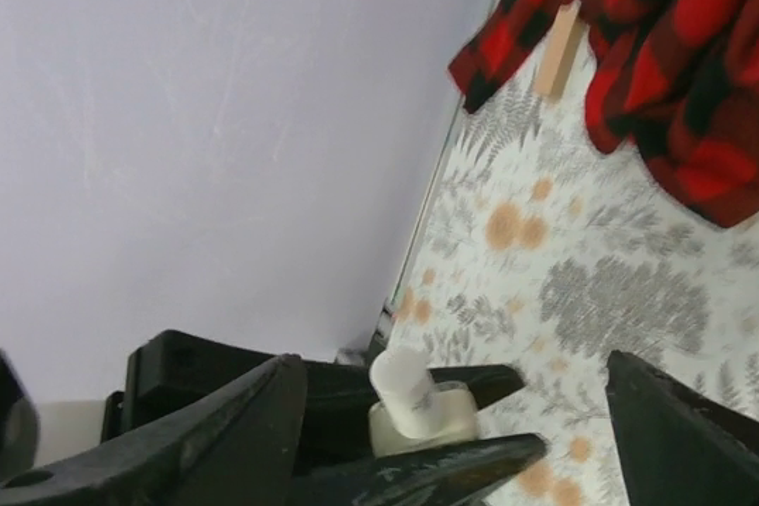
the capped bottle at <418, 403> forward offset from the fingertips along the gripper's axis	6 mm
